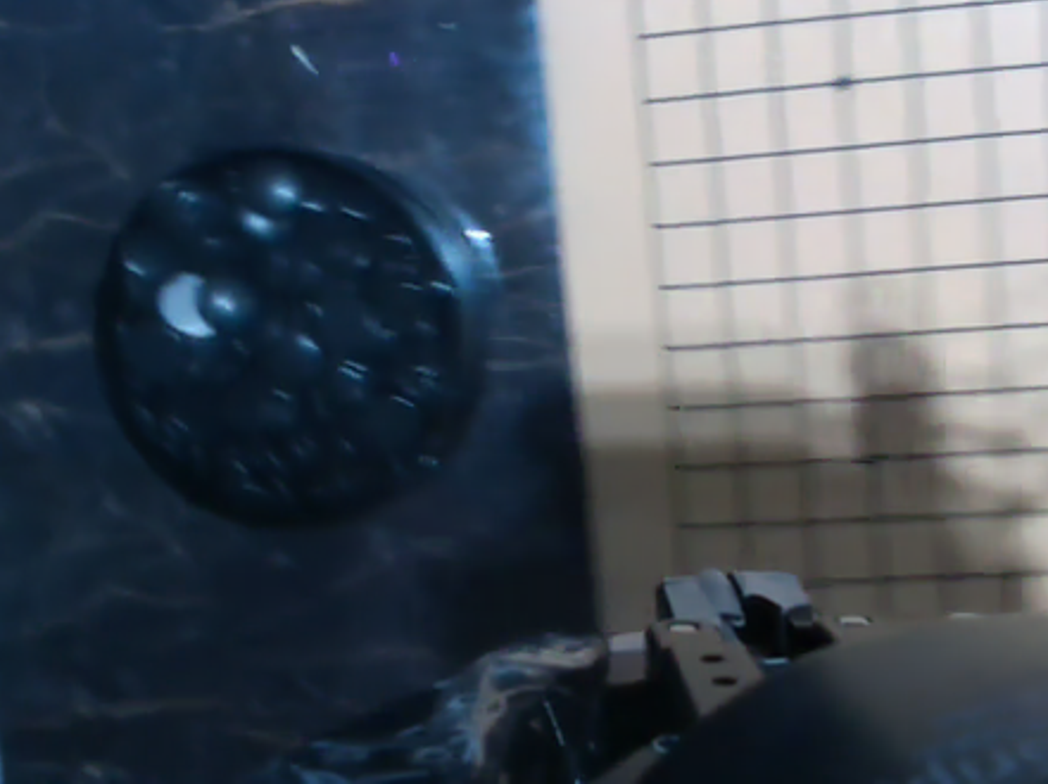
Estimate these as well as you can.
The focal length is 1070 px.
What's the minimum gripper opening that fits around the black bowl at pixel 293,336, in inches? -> 5.2 inches
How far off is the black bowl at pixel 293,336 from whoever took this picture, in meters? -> 0.371 meters
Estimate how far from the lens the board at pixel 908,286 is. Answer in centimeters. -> 39.0 centimeters
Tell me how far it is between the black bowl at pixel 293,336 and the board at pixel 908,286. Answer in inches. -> 8.7 inches
